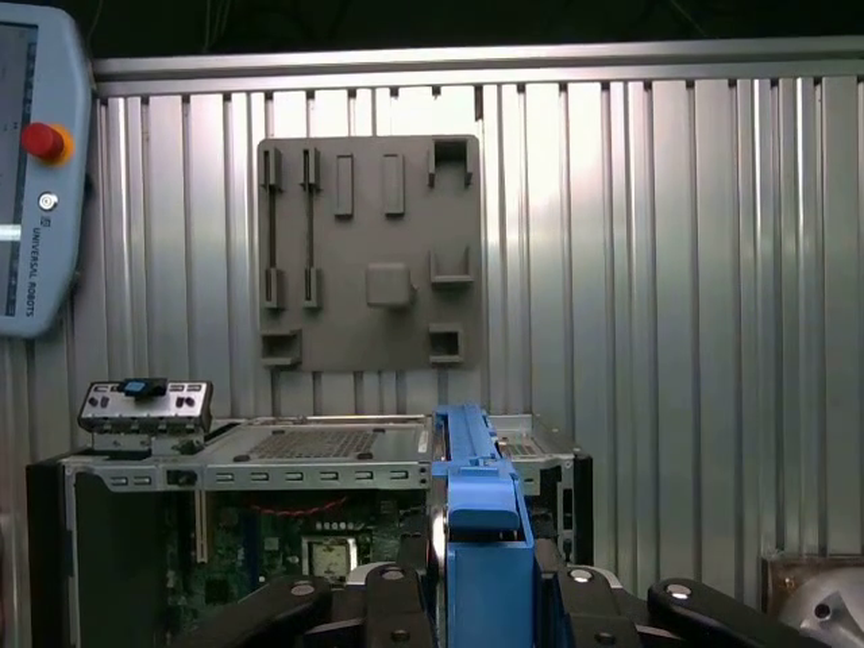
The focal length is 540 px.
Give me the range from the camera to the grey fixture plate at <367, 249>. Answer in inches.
19.5
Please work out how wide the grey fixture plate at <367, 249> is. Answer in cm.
20.6
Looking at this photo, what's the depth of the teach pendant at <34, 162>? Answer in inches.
18.5
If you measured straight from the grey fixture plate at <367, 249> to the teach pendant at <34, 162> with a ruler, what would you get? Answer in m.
0.305
